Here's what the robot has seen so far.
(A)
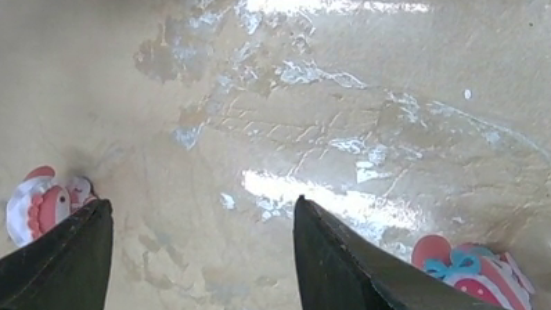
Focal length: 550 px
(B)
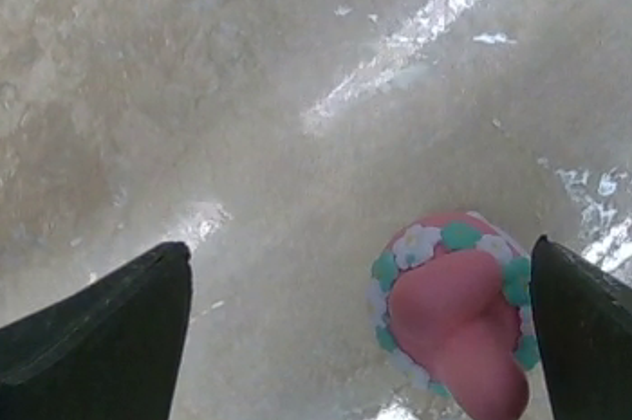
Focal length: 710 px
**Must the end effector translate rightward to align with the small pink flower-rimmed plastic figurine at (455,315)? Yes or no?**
yes

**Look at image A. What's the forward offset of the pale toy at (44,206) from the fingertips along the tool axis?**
It's 109mm.

